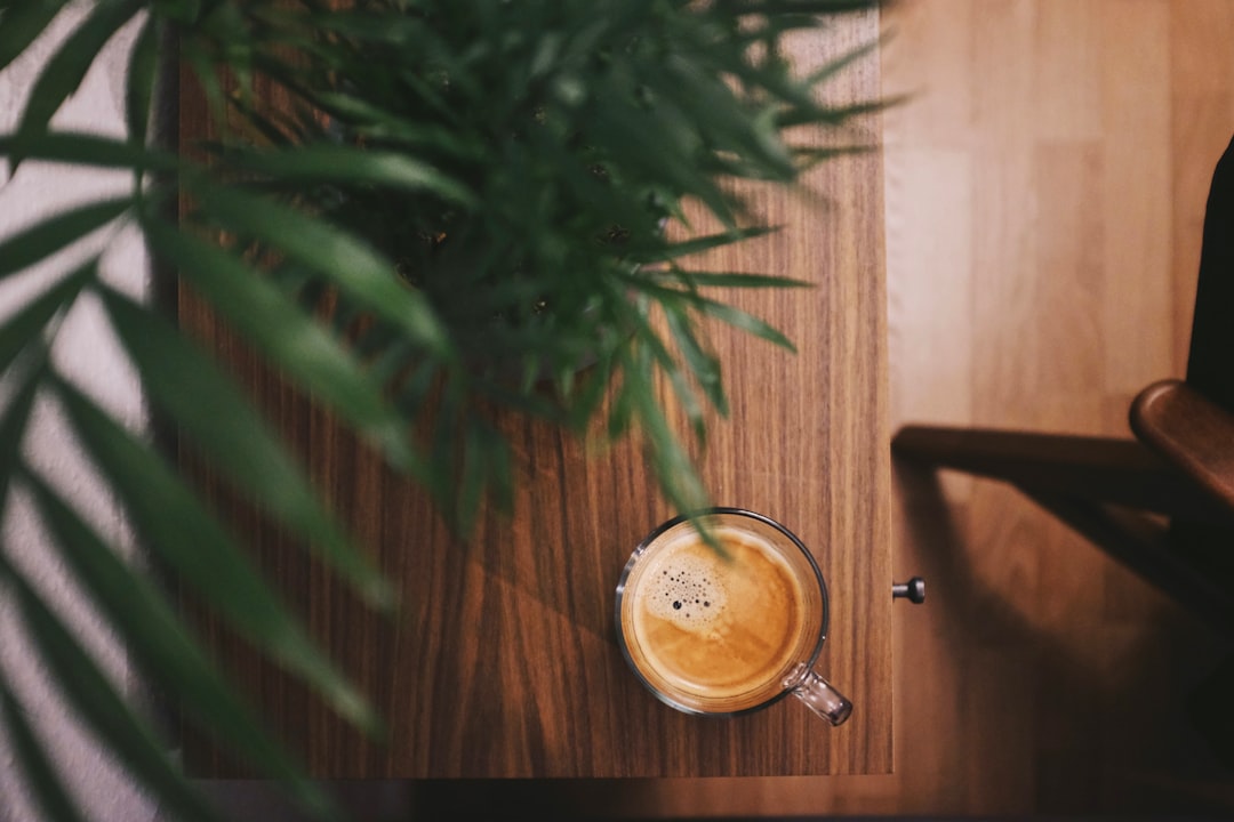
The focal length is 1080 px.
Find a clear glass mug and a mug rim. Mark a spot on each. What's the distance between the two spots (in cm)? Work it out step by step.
Clear glass mug: at (727, 617), depth ≈ 42.8 cm
Mug rim: at (712, 513), depth ≈ 42.0 cm
Offset across the image ≈ 4.2 cm
Depth offset = 42.8 - 42.0 = 0.8 cm
Distance = √(offset across the image² + depth offset²) = √(4.2² + 0.8²) = 4.3 cm
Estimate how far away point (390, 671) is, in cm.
44.5
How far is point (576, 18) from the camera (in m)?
0.278
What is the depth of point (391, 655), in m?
0.446
